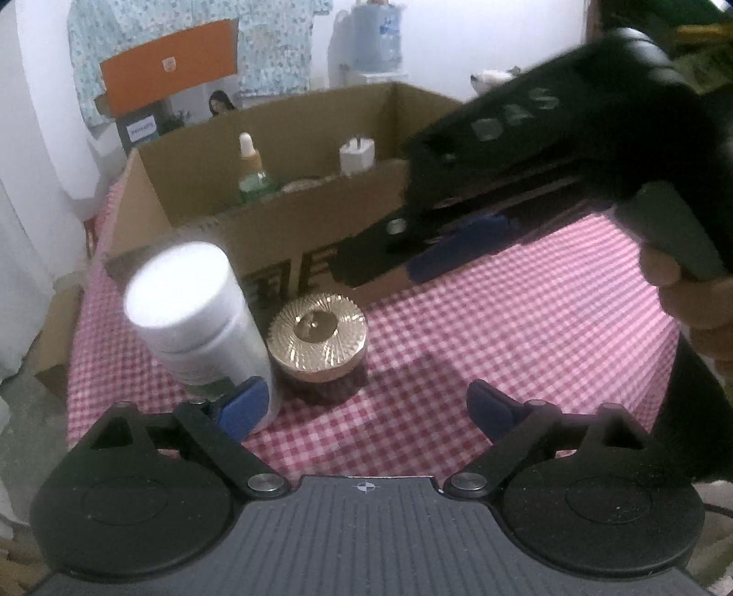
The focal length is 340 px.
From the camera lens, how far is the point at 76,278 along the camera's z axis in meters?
0.992

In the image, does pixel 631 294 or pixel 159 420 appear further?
pixel 631 294

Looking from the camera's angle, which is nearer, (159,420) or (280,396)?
(159,420)

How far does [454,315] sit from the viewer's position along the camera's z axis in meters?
0.240

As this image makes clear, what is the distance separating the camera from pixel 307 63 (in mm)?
1458

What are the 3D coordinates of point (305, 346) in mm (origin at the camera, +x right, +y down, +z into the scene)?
(-32, 23, 172)

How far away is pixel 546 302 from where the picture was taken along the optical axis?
0.245 meters

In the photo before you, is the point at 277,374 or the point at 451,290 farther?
the point at 451,290

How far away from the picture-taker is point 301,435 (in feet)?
0.599

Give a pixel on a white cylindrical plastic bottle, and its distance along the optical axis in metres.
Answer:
(201, 330), 0.113 metres

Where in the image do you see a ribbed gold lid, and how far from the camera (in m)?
[318,337], 0.176 m

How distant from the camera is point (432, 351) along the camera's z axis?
0.220 meters

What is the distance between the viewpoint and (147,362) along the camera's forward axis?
0.710 ft

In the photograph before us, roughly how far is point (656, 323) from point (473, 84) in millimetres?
796

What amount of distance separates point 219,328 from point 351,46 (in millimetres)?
1890

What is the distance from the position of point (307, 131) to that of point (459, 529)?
378 millimetres

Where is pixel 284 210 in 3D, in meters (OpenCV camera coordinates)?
(-0.041, -0.044, 0.159)

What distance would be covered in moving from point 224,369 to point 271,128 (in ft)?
0.929

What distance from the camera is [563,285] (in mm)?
257
